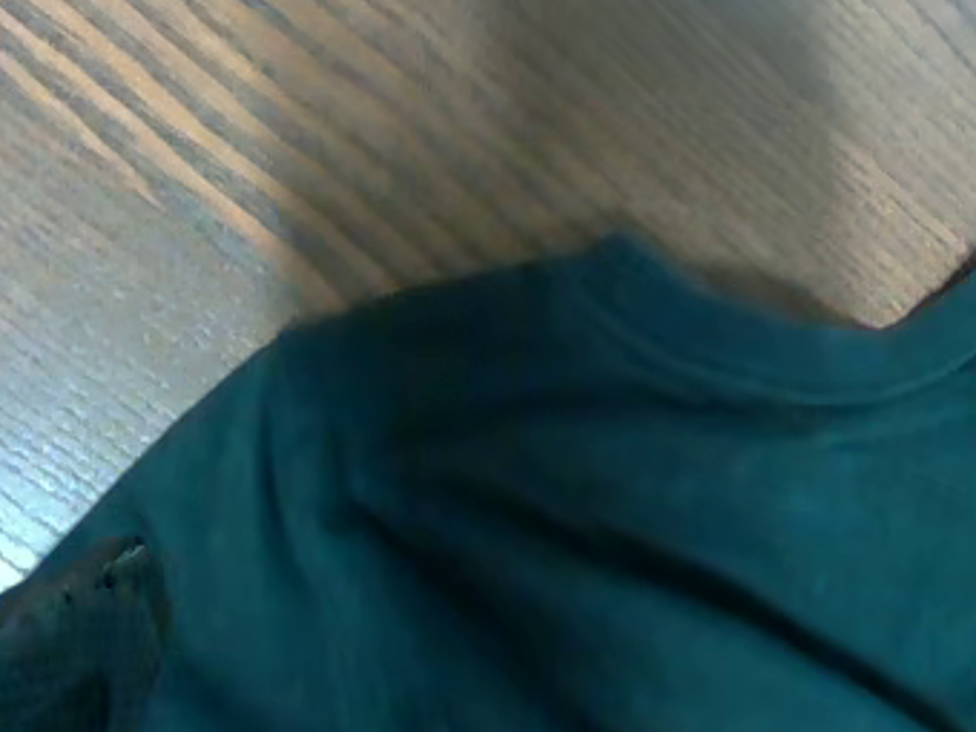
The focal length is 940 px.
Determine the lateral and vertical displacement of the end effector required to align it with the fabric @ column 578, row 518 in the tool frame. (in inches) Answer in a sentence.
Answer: Shift 0.3 in left and 3.9 in down.
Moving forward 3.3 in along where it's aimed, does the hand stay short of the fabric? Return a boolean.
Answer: true
